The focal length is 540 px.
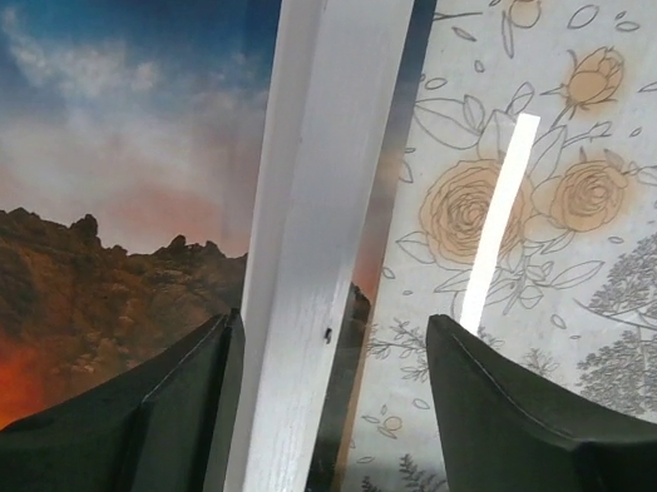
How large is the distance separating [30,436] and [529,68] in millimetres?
161

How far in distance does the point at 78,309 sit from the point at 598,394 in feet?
0.673

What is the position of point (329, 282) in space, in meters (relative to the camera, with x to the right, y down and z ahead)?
(0.000, 0.010, 0.156)

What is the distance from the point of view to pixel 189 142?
0.531 feet

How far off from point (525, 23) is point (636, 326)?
0.417ft

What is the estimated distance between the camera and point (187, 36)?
0.150 metres

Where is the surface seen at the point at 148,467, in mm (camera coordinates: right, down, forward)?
(-25, 31, 76)

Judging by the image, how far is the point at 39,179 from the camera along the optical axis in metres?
0.162

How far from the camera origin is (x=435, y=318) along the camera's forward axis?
0.453ft

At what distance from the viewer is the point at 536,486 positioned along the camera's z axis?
66mm

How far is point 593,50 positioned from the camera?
165 mm

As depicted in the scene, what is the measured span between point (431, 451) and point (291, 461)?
0.073m

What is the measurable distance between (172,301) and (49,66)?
0.079 metres

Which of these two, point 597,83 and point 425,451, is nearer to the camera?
point 597,83

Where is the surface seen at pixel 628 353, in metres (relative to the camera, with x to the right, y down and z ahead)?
(0.122, 0.044, 0.214)

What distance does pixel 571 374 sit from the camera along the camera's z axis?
0.708 feet

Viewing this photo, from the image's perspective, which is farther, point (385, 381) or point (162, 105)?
point (385, 381)

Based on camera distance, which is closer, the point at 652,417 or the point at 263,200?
the point at 263,200

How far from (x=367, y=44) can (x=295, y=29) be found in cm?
3.0

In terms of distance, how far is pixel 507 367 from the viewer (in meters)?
0.100

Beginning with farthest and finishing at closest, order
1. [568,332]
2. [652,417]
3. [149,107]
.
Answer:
[652,417]
[568,332]
[149,107]

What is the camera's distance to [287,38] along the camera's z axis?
0.498 ft

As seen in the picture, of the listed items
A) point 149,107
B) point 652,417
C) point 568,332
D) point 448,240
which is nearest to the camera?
point 149,107
